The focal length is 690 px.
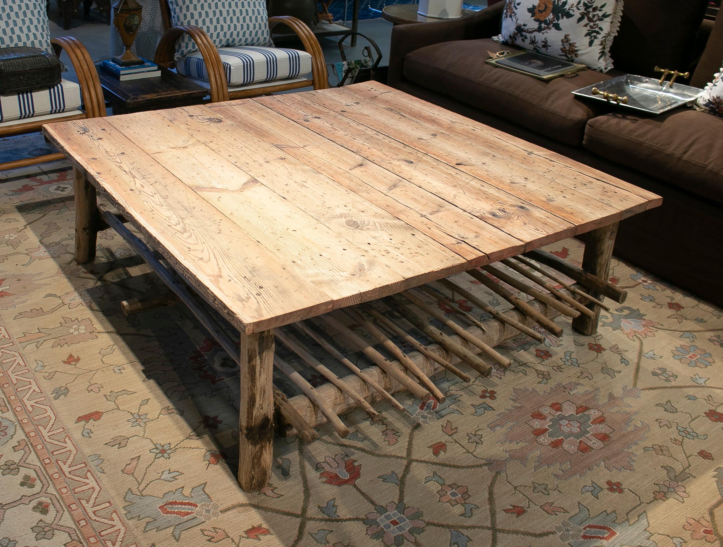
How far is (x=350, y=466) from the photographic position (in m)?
1.66

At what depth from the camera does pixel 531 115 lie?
9.52 feet

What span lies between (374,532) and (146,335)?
94 cm

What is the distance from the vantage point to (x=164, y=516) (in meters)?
1.48

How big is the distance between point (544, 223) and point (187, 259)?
871mm

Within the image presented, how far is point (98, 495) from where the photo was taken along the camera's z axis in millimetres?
1515

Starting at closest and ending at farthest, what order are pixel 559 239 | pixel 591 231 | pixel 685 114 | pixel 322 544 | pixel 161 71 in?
pixel 322 544 → pixel 559 239 → pixel 591 231 → pixel 685 114 → pixel 161 71

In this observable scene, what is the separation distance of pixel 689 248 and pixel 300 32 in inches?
81.5

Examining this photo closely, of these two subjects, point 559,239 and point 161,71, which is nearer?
point 559,239

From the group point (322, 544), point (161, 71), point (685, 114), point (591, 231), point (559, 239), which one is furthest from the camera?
point (161, 71)

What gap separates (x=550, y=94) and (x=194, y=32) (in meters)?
1.57

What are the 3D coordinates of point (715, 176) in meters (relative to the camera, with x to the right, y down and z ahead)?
(1.19, -0.33, 2.33)

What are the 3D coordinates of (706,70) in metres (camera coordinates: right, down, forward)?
(1.42, -0.84, 2.86)

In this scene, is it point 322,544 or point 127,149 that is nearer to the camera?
point 322,544

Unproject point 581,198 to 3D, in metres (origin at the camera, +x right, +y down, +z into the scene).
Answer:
(0.60, -0.21, 1.89)

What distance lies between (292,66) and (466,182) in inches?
67.6

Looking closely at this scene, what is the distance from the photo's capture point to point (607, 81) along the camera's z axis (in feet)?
9.45

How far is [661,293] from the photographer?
249 centimetres

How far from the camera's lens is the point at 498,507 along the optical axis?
158cm

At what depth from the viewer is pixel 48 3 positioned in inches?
220

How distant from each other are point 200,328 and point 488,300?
95 centimetres

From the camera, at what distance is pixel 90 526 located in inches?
56.8

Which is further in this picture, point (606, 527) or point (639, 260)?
point (639, 260)
